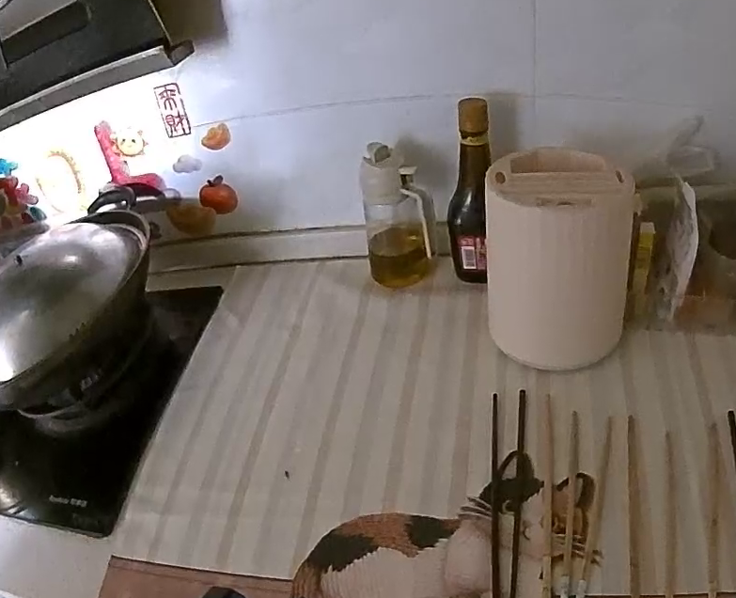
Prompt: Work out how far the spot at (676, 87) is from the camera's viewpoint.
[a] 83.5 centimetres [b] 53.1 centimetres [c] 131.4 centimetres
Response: [b]

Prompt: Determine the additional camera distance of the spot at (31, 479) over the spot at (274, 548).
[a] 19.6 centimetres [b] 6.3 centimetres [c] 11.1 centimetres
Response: [c]

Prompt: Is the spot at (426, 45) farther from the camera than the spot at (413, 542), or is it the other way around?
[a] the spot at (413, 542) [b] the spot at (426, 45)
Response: [b]

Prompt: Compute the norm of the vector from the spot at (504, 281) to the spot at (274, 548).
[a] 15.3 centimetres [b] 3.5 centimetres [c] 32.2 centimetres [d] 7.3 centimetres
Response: [c]

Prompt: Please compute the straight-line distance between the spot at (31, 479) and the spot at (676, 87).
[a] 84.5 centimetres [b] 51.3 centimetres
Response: [a]

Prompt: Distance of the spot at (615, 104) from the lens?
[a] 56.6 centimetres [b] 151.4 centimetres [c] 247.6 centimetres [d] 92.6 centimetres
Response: [a]

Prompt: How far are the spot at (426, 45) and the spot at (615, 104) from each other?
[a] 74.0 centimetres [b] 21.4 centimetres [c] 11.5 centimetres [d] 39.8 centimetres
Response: [b]

